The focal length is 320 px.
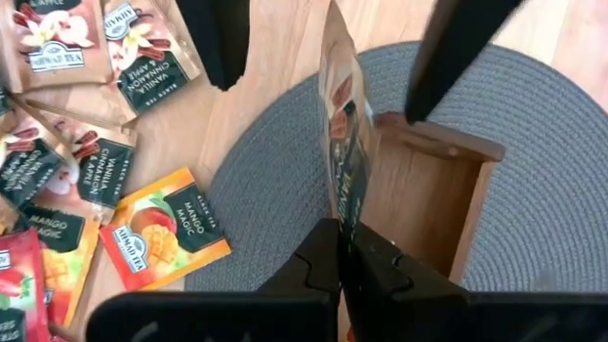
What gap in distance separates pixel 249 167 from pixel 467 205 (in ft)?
0.464

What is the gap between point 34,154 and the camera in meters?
0.197

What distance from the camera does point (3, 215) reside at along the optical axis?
0.195 metres

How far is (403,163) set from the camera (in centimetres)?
22.0

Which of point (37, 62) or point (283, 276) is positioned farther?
point (37, 62)

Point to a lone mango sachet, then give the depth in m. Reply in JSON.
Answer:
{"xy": [165, 241], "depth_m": 0.212}

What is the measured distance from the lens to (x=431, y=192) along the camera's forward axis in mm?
220

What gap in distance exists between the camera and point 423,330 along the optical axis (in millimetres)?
46

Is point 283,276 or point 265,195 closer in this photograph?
point 283,276

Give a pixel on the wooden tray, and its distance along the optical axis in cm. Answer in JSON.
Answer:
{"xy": [422, 193], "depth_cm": 22.1}

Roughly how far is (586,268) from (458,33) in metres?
0.276

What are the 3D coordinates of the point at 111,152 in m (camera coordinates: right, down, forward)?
(-0.127, -0.012, 0.209)

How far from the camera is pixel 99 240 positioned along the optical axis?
0.214 m

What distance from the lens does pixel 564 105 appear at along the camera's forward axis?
0.777 ft

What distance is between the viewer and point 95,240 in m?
0.212

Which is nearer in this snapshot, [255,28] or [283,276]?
[283,276]

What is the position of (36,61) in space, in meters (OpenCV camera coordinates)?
(-0.171, -0.070, 0.203)

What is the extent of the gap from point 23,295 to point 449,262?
0.268 meters

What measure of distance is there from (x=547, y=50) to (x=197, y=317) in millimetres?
298
